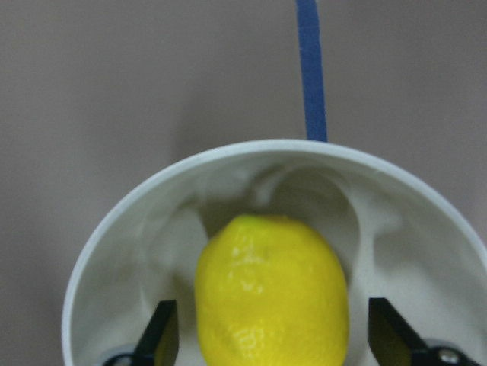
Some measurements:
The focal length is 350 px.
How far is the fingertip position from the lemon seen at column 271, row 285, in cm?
2.9 cm

